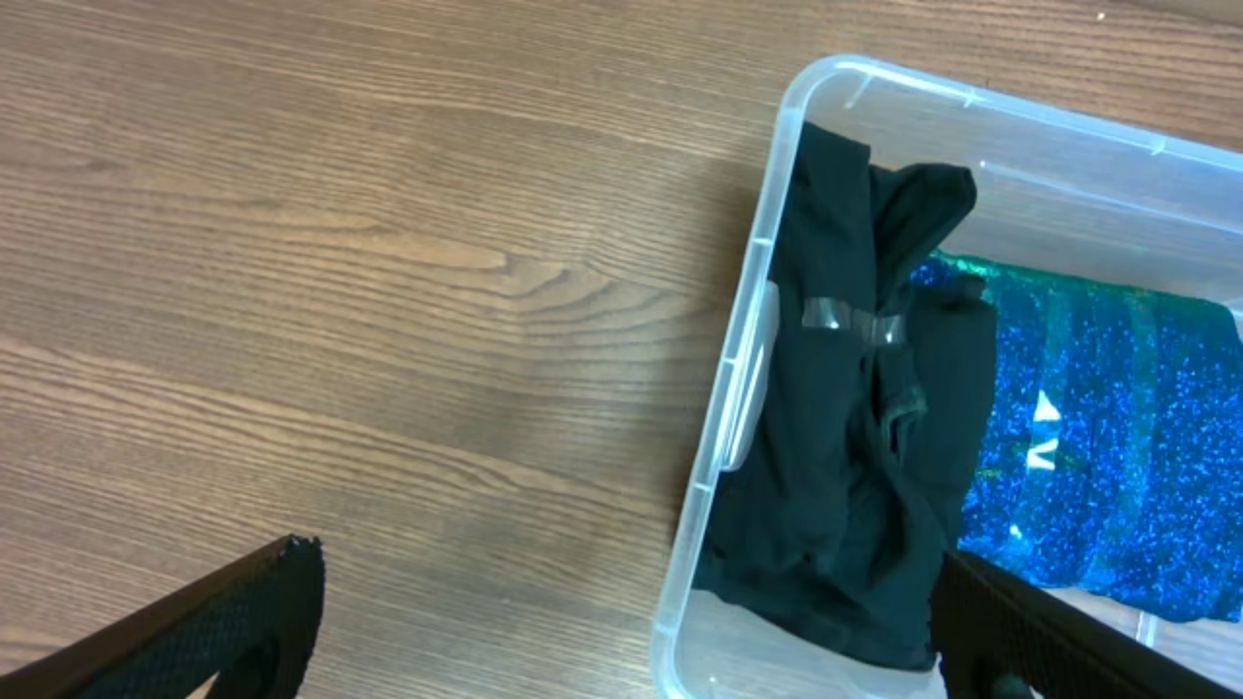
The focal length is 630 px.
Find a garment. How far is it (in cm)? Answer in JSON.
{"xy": [836, 523], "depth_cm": 26.2}
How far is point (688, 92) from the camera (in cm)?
40.5
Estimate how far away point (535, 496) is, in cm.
38.1
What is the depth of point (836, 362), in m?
0.270
